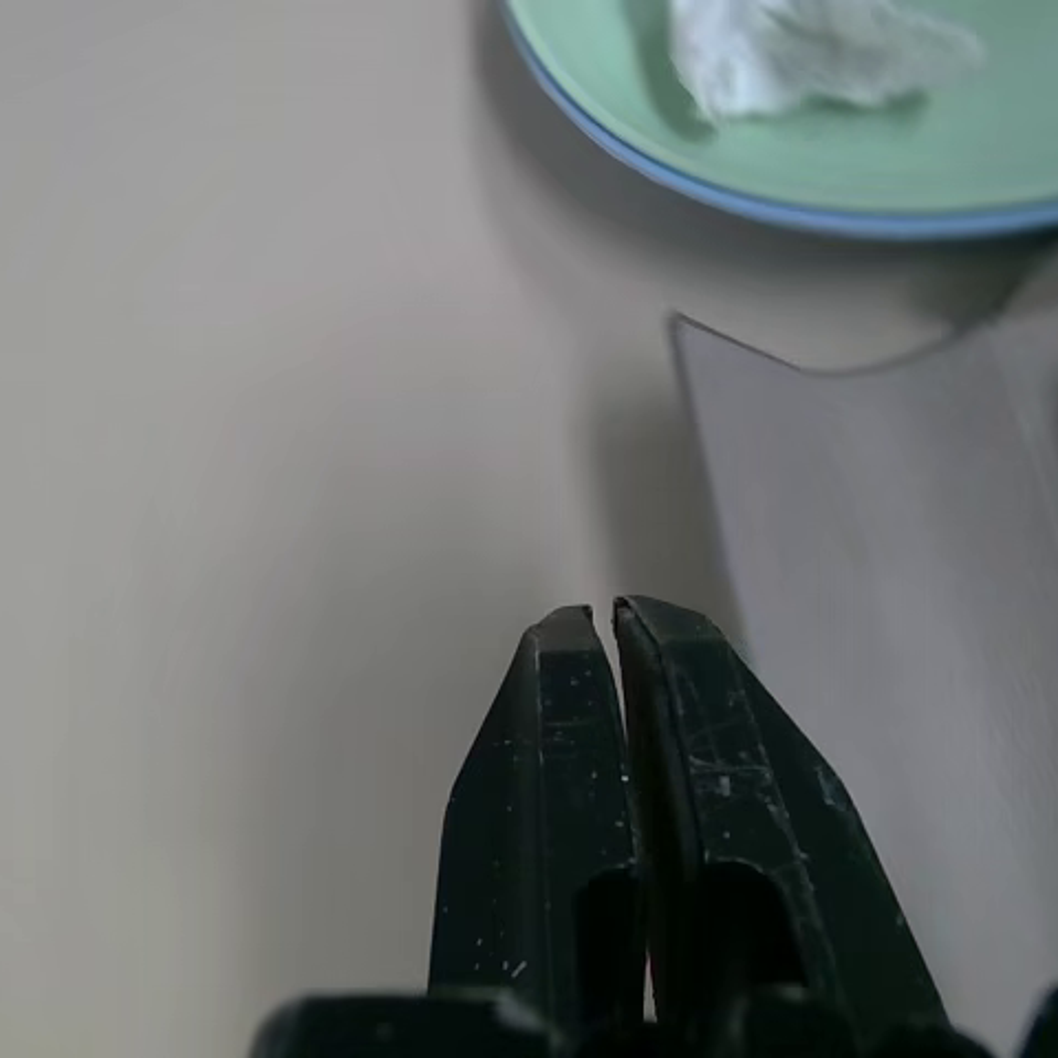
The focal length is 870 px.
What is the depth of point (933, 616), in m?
0.141
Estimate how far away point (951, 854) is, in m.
0.130
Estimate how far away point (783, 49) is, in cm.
16.3
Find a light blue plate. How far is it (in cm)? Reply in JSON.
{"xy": [849, 217], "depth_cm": 13.9}
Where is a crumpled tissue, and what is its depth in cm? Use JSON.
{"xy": [818, 47], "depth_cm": 16.2}
